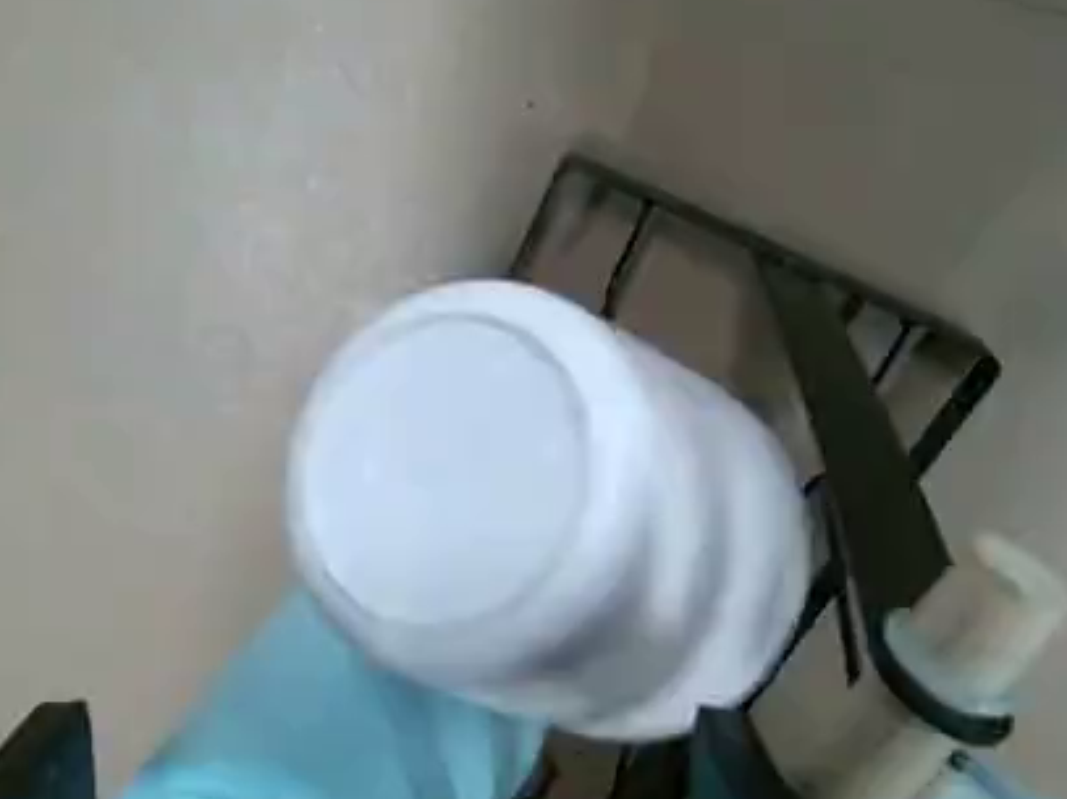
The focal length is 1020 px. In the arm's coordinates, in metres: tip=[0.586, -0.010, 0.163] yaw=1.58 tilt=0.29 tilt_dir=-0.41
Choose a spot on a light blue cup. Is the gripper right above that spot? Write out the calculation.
Light blue cup: pixel (329, 789)
Going straight down, the gripper lands at: (407, 691)
Error right in the image ≈ -0.015 m
Error up in the image ≈ -0.023 m
Image right, in the arm's axes = (cos(yaw), sin(yaw)) = (cos(1.58), sin(1.58)) = (-0.009, 1.000)
Image up, in the arm's axes = (-sin(yaw), cos(yaw)) = (-1.000, -0.009)
Move = error right * image right + error up * image up = -0.015 * (-0.009, 1.000) + (-0.023) * (-1.000, -0.009) = (0.023, -0.015) m
Goal = tip + move = (0.586, -0.010) + (0.023, -0.015) = (0.609, -0.025) m
Length of the move = sqrt(0.023^2 + (-0.015)^2) = 0.027 m
Lined up (within 0.02 m)? 0.027 >= 0.02, so no
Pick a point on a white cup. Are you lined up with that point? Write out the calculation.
White cup: pixel (543, 520)
Going straight down, the gripper lands at: (407, 691)
Error right in the image ≈ 0.020 m
Error up in the image ≈ 0.028 m
Image right, in the arm's axes = (cos(yaw), sin(yaw)) = (cos(1.58), sin(1.58)) = (-0.009, 1.000)
Image up, in the arm's axes = (-sin(yaw), cos(yaw)) = (-1.000, -0.009)
Move = error right * image right + error up * image up = 0.020 * (-0.009, 1.000) + 0.028 * (-1.000, -0.009) = (-0.028, 0.020) m
Goal = tip + move = (0.586, -0.010) + (-0.028, 0.020) = (0.558, 0.010) m
Length of the move = sqrt((-0.028)^2 + 0.020^2) = 0.034 m
Lined up (within 0.02 m)? 0.034 >= 0.02, so no
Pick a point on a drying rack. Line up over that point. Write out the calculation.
Drying rack: pixel (887, 554)
Going straight down, the gripper lands at: (407, 691)
Error right in the image ≈ 0.069 m
Error up in the image ≈ 0.030 m
Image right, in the arm's axes = (cos(yaw), sin(yaw)) = (cos(1.58), sin(1.58)) = (-0.009, 1.000)
Image up, in the arm's axes = (-sin(yaw), cos(yaw)) = (-1.000, -0.009)
Move = error right * image right + error up * image up = 0.069 * (-0.009, 1.000) + 0.030 * (-1.000, -0.009) = (-0.031, 0.069) m
Goal = tip + move = (0.586, -0.010) + (-0.031, 0.069) = (0.555, 0.059) m
Length of the move = sqrt((-0.031)^2 + 0.069^2) = 0.076 m
Already lined up (within 0.02 m)? 0.076 >= 0.02, so no
